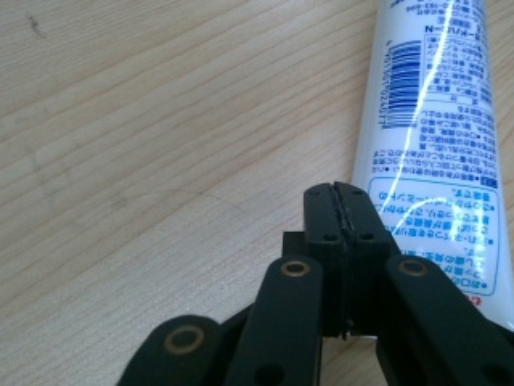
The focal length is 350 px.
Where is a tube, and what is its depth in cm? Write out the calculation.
Pixel: (426, 172)
Opposite edges: (353, 175), (497, 159)
Size in the image = √((497 - 353)² + (175 - 159)²) = 145 px
True size ≈ 4.6 cm
Distance from the camera = focal length × true size / size in the image = 350 × 4.6 / 145 = 11.1 cm
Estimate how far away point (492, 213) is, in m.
0.11
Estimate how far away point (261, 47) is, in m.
0.16
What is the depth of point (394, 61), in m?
0.12
